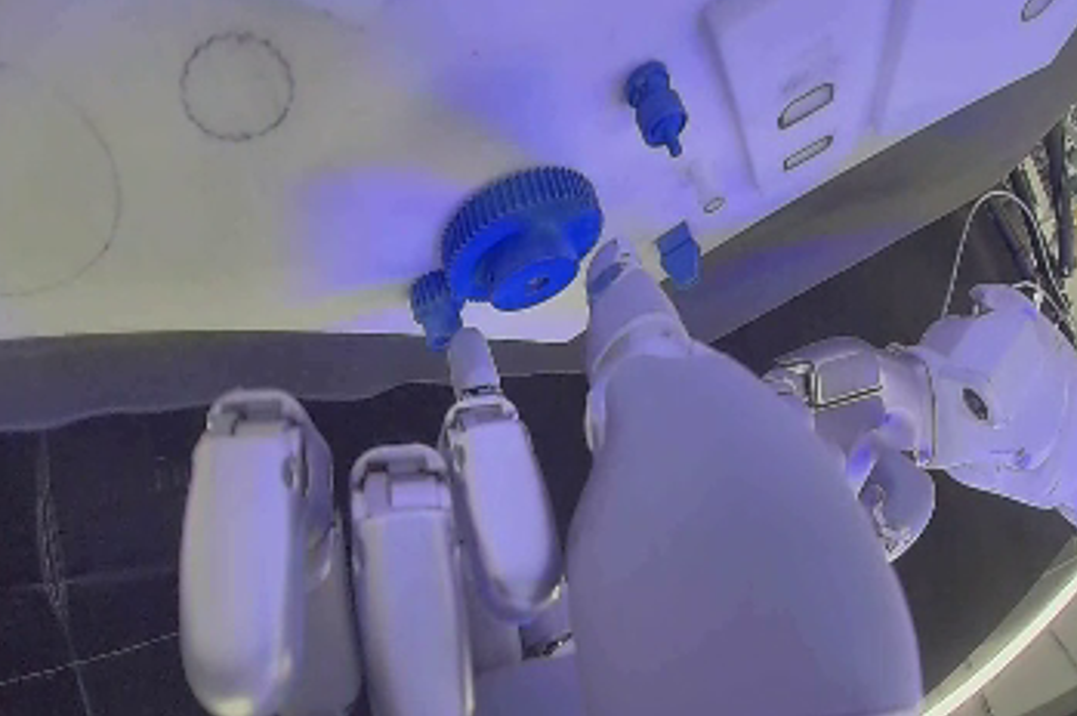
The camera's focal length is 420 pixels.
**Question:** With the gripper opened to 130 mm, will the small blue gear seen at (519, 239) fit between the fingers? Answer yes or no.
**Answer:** yes

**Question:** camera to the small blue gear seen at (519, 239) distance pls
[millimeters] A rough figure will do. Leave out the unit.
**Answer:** 133

